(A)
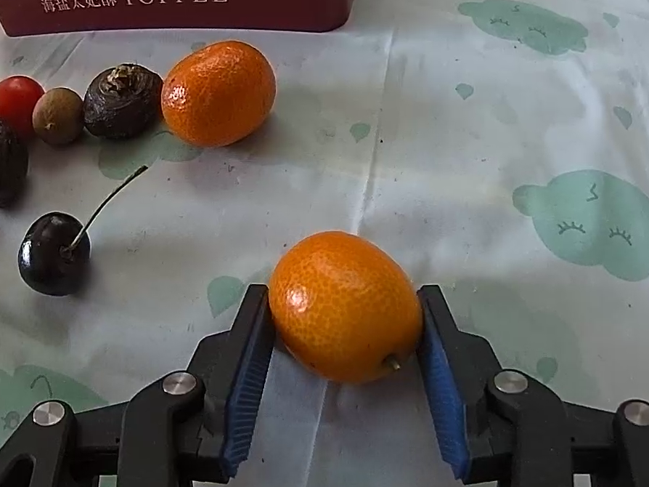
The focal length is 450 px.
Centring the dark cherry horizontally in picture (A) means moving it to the right.
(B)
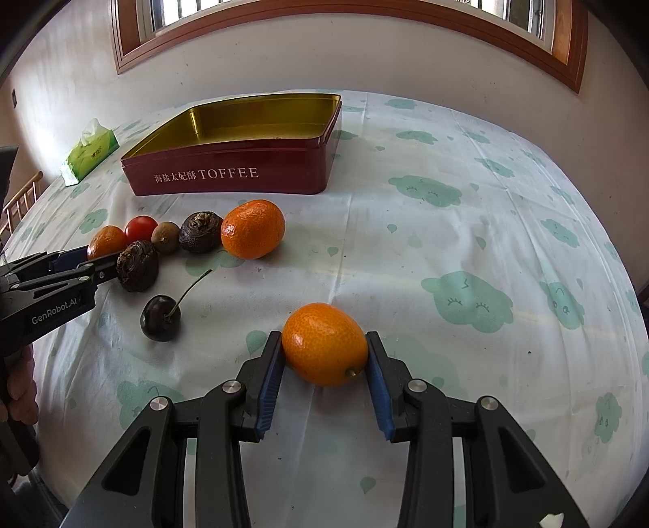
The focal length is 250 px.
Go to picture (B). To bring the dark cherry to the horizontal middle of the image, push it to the right.
